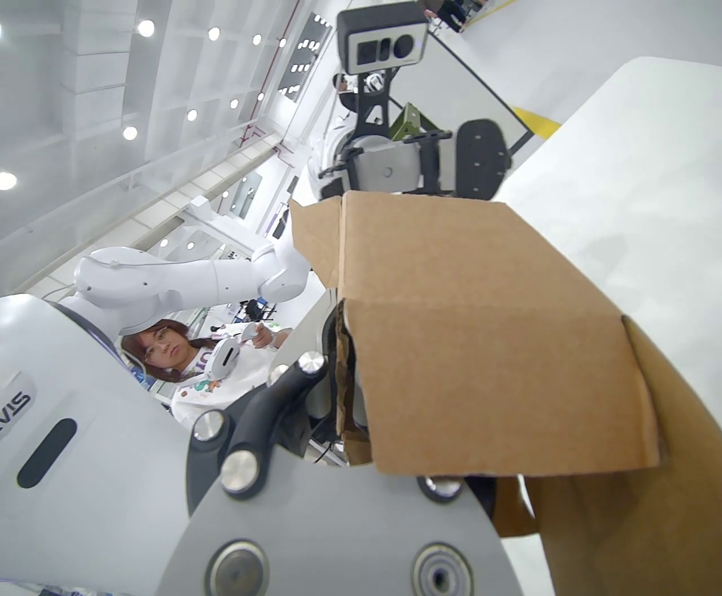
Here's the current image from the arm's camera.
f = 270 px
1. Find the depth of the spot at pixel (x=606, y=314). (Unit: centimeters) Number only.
7.2
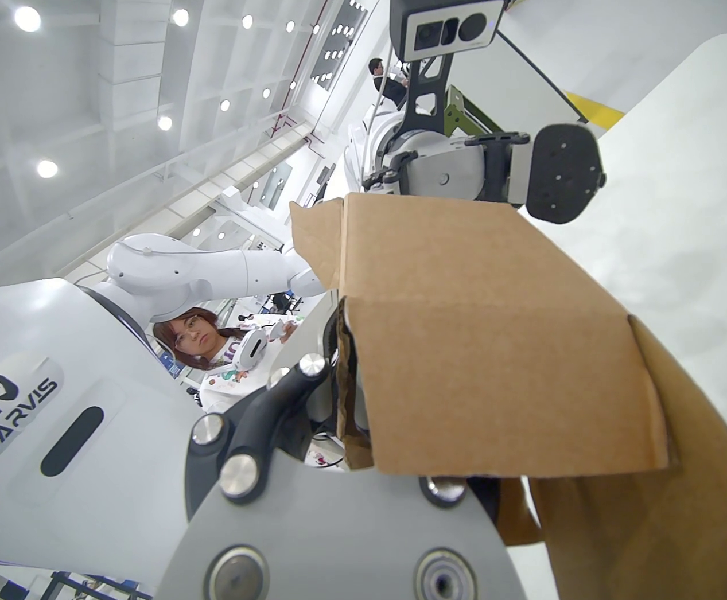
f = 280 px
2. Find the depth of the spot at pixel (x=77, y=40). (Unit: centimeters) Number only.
250.3
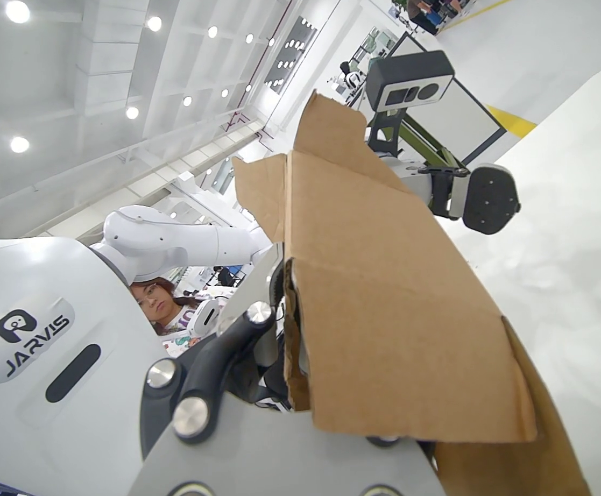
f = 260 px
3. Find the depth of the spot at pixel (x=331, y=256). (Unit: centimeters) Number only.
8.0
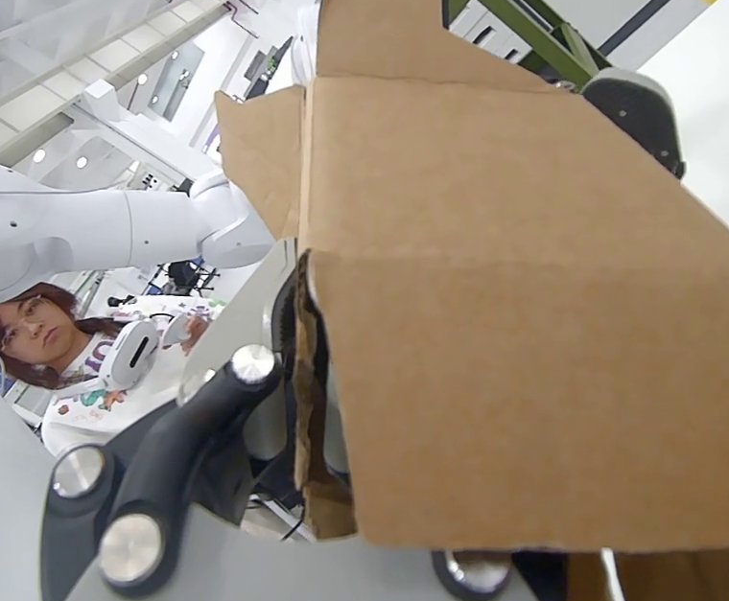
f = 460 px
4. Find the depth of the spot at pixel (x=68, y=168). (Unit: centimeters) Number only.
526.8
